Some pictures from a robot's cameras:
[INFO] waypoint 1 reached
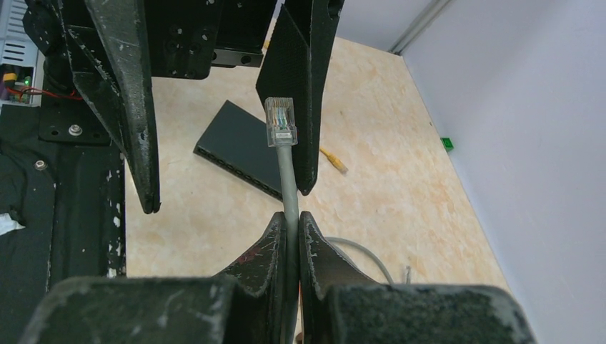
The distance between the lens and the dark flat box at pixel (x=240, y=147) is 450 mm.
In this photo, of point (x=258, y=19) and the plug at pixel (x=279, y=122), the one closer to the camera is the plug at pixel (x=279, y=122).
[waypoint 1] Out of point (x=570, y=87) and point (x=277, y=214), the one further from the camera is point (x=570, y=87).
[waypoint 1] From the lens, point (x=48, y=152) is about 344 mm away.
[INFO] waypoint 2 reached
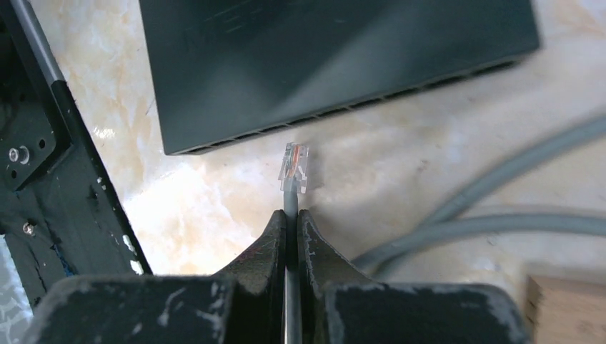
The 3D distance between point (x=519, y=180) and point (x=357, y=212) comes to 66 mm.
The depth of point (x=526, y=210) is 120 mm.
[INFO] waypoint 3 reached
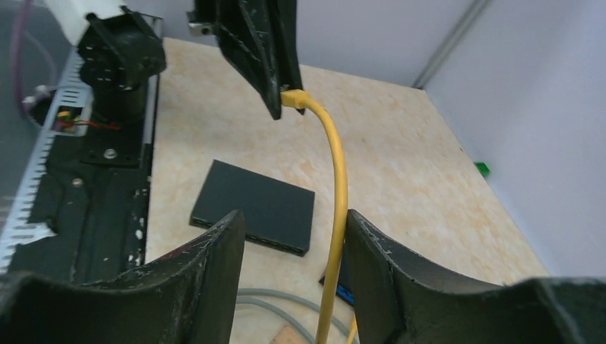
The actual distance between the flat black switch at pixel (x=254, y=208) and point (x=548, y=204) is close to 609 mm.
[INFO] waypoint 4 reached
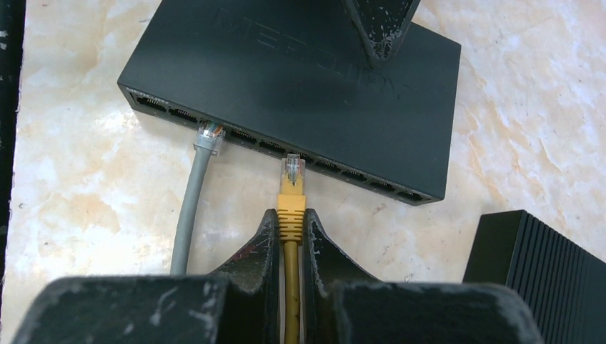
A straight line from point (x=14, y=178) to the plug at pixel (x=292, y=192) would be 119 mm long.
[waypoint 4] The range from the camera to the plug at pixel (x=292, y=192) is 144 mm.
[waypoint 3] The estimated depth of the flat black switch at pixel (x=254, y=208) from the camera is 417 mm.
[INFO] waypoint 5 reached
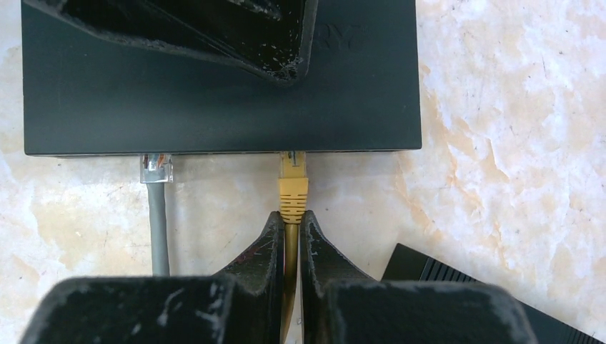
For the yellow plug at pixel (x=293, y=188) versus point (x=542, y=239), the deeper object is point (x=542, y=239).
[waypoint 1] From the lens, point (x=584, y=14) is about 574 mm away.
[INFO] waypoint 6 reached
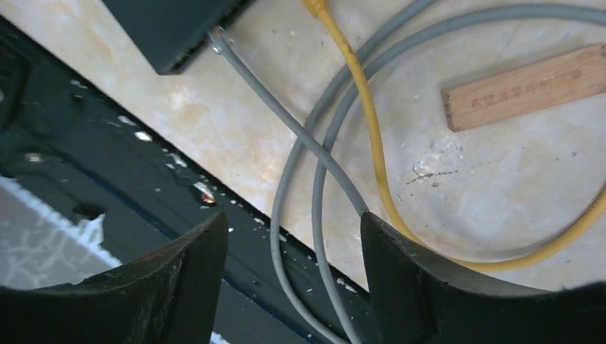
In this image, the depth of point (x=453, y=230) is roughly 207 mm.
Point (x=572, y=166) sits 181 mm from the camera.
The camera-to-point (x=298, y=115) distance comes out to 205 mm.
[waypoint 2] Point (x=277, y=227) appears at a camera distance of 117 mm.
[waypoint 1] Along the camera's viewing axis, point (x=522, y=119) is 661 mm out.
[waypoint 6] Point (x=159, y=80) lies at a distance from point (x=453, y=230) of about 228 mm.
